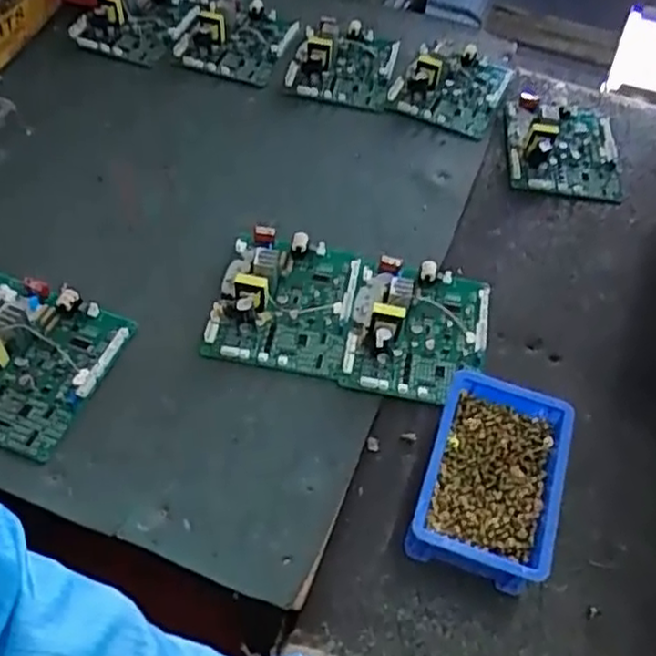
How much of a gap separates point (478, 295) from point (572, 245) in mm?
142

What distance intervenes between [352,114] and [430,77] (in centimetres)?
10.8

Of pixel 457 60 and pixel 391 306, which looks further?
pixel 457 60

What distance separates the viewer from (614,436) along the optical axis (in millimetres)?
617

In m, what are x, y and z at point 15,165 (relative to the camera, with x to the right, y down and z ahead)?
(-0.345, -0.179, 0.770)

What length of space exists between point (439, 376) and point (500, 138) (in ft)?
1.141

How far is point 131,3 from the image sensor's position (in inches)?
35.59

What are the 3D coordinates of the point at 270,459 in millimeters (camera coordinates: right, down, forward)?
(-47, 106, 563)

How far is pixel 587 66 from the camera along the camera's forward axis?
2.137 metres

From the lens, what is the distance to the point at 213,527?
20.83 inches

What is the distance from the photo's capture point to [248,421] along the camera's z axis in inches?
23.09

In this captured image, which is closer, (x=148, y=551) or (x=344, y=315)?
(x=148, y=551)

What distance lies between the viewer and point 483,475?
547mm

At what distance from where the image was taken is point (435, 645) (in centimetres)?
49.6

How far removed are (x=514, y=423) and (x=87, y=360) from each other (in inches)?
14.27

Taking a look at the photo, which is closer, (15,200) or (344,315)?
(344,315)

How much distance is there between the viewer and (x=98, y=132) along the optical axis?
2.479 feet

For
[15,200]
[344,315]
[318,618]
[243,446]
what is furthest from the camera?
[15,200]

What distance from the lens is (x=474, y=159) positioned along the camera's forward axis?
0.792 meters

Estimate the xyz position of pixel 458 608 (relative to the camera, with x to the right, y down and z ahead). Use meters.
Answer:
(0.096, 0.206, 0.512)

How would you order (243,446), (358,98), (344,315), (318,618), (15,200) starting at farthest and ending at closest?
1. (358,98)
2. (15,200)
3. (344,315)
4. (243,446)
5. (318,618)

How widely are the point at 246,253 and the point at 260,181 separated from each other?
0.351ft

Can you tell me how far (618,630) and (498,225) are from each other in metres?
0.401
